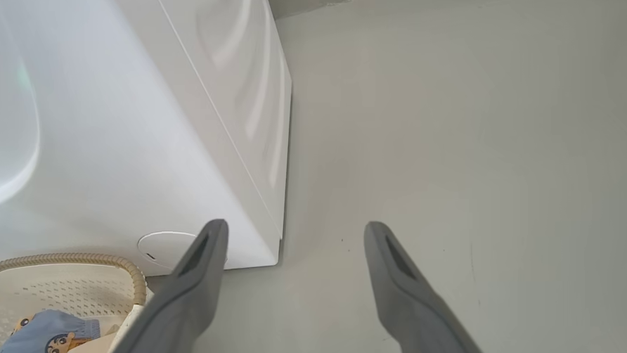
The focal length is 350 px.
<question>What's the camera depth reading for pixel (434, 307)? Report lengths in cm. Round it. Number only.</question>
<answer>8</answer>
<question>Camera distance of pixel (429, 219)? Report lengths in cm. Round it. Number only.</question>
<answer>43</answer>
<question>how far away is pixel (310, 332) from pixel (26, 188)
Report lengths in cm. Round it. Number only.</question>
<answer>32</answer>
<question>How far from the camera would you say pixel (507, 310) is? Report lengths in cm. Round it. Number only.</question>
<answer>35</answer>
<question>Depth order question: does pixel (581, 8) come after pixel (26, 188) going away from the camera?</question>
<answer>yes</answer>
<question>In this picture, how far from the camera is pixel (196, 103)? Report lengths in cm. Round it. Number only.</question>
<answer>26</answer>
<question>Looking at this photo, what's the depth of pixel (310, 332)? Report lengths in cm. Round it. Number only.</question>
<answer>38</answer>
